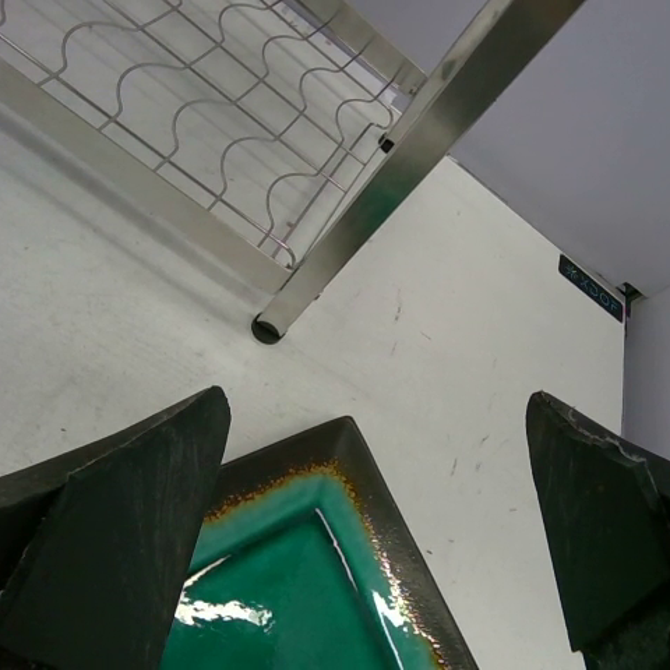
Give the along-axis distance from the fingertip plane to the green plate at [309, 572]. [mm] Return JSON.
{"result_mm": 15}
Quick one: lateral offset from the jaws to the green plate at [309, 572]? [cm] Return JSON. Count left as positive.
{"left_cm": 4.6}
